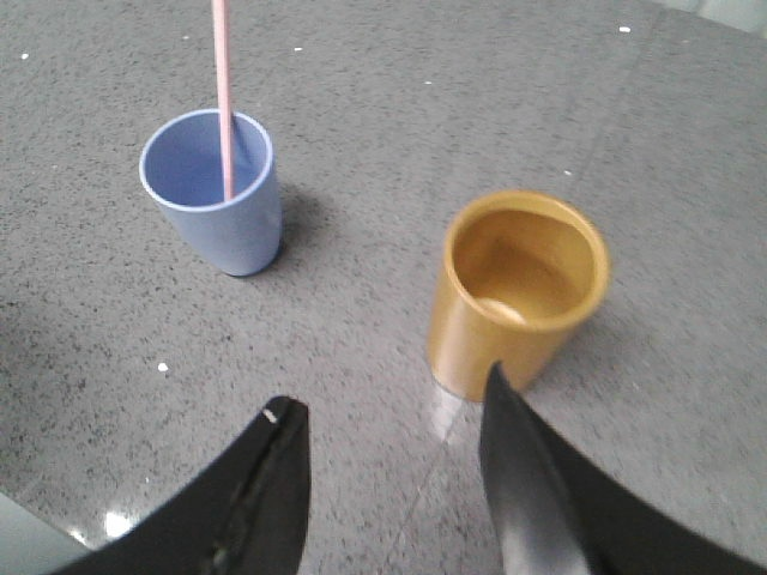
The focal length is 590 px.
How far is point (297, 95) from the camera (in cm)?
52.8
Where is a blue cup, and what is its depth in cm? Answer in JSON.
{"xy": [235, 234], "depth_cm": 36.9}
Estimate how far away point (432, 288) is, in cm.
43.4
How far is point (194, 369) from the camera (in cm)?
40.5
